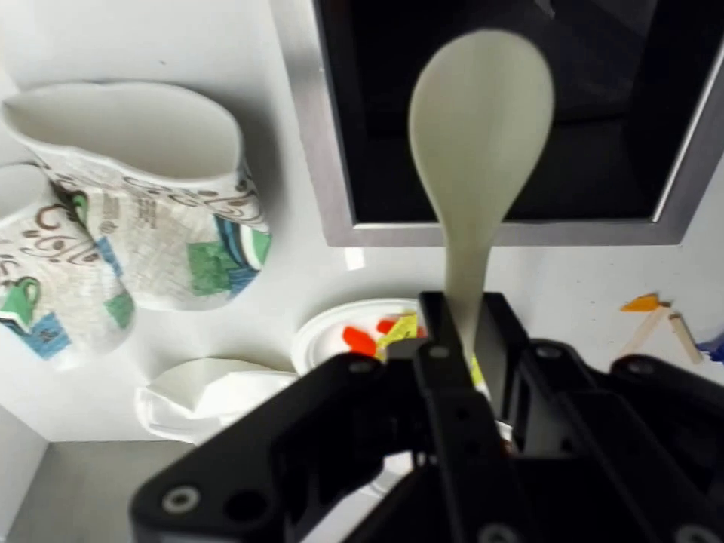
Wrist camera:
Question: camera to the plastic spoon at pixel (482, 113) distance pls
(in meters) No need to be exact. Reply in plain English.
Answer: The range from the camera to the plastic spoon at pixel (482, 113) is 0.16 m.

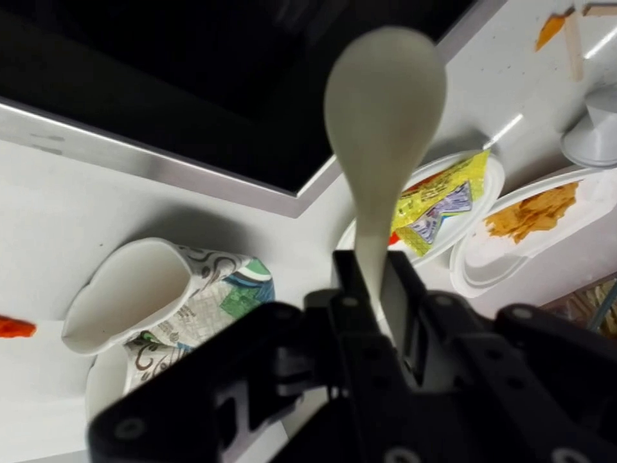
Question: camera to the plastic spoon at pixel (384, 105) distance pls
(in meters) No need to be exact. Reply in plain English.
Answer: The range from the camera to the plastic spoon at pixel (384, 105) is 0.16 m.

